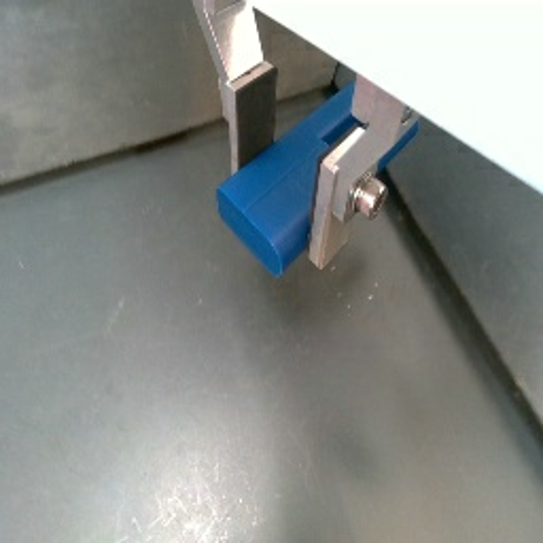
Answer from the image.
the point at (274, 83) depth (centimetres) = 14.5
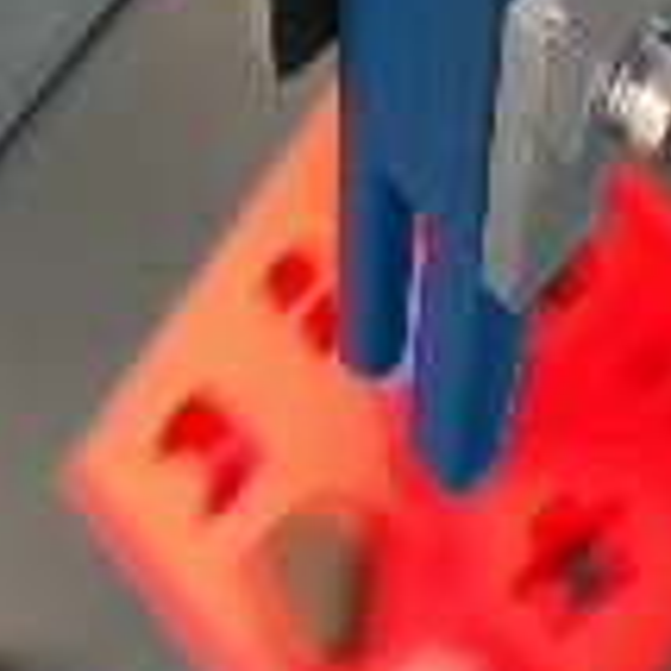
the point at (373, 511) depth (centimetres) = 40.3
